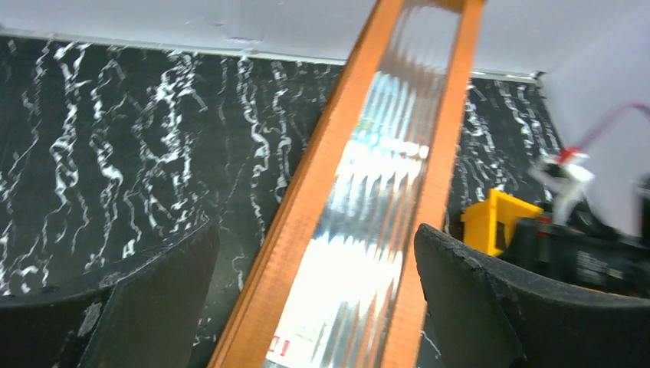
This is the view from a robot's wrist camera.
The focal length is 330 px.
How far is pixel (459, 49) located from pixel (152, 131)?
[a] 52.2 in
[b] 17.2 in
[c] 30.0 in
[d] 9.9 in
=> b
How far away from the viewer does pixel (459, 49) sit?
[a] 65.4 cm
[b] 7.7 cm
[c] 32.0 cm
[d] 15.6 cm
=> c
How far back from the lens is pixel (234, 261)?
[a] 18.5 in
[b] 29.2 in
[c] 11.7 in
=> a
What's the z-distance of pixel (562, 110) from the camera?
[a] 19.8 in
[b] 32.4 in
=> b
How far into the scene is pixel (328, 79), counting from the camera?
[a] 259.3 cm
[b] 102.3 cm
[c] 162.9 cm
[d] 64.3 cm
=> d
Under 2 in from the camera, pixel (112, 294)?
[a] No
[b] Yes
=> a
